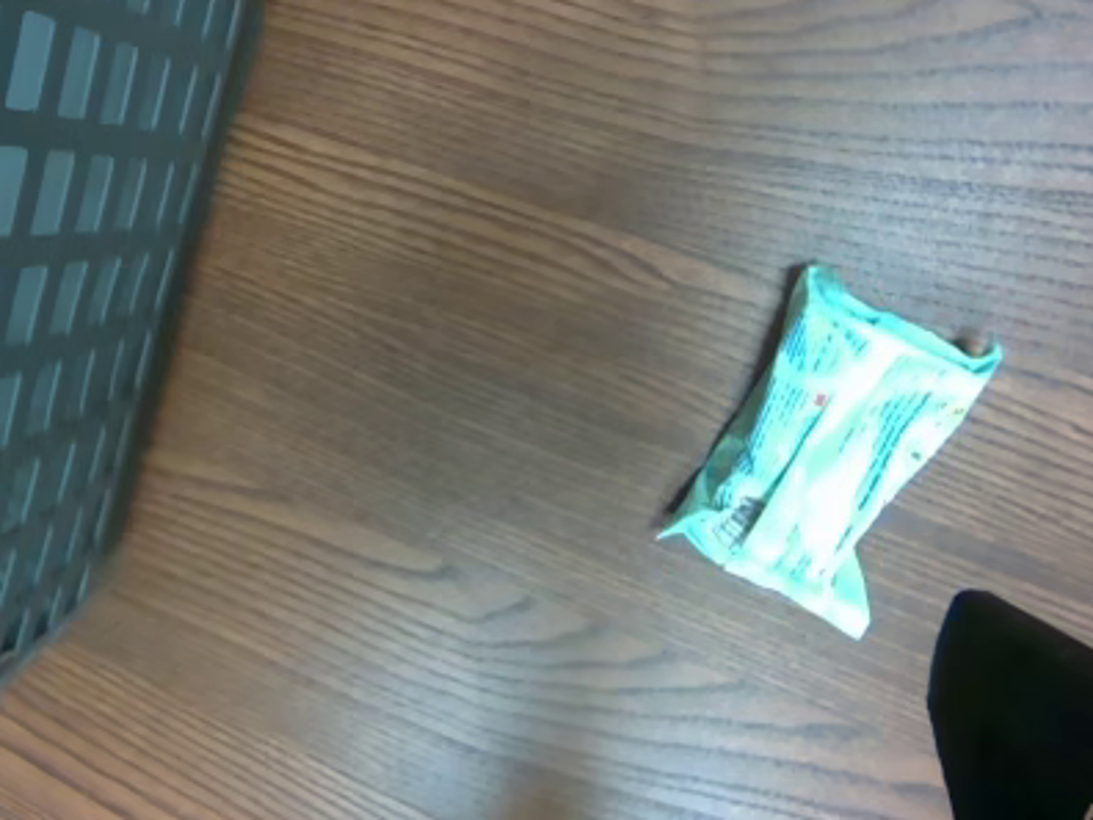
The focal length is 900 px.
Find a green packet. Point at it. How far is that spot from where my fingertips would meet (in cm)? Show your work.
Where the fingertips would meet: pixel (436, 643), depth: about 9.5 cm
Green packet: pixel (868, 390), depth: about 34.0 cm
Ahead = object depth - fingertip depth = 34.0 - 9.5 = 24.5 cm
Right of the fingertips: about 16.2 cm
Down from the fingertips: about -0.9 cm
Total distance = sqrt(ahead^2 + right^2 + down^2) = sqrt(24.5^2 + 16.2^2 + (-0.9)^2) = 29.4 cm
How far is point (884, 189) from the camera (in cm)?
34.4
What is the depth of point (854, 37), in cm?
34.2
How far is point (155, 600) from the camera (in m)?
0.44
